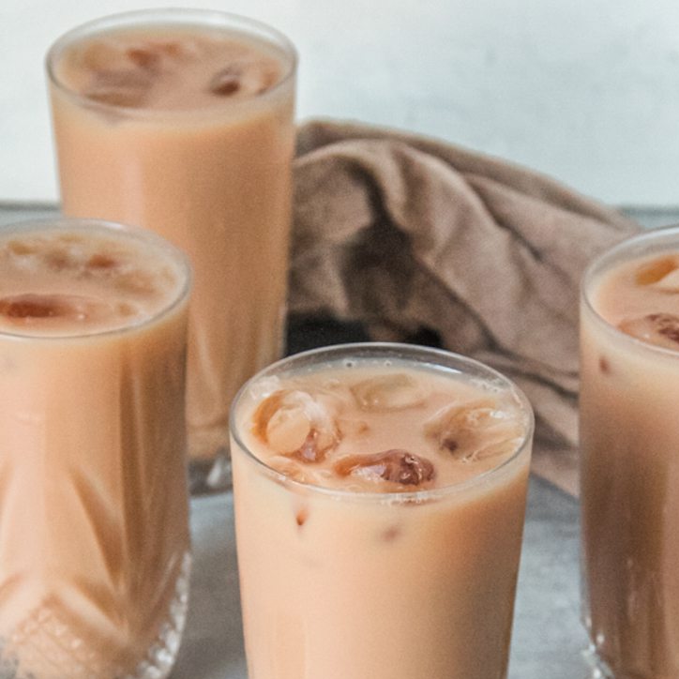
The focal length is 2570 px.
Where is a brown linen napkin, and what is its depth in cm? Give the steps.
Pixel: (451, 260)
Edges: (299, 152), (576, 351)
Span in pixels = √((576 − 299)² + (351 − 152)²) = 341 px
Physical span ≈ 12.2 cm
Depth = focal length × physical span ÷ span in pixels = 2570 × 12.2 ÷ 341 = 91.9 cm
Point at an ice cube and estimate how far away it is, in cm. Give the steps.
Pixel: (477, 430)
Edges: (425, 430), (524, 430)
Span in pixels = 524 − 425 = 99 px
Physical span ≈ 2.5 cm
Depth = focal length × physical span ÷ span in pixels = 2570 × 2.5 ÷ 99 = 64.9 cm
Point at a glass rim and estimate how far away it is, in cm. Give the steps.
Pixel: (396, 353)
Edges: (230, 418), (534, 416)
Span in pixels = √((534 − 230)² + (418 − 416)²) = 304 px
Physical span ≈ 8.0 cm
Depth = focal length × physical span ÷ span in pixels = 2570 × 8.0 ÷ 304 = 67.6 cm
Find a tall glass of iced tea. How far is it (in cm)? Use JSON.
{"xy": [376, 610], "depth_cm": 63.6}
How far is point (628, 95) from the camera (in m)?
1.024
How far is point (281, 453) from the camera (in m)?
0.644
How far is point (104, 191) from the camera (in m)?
0.840
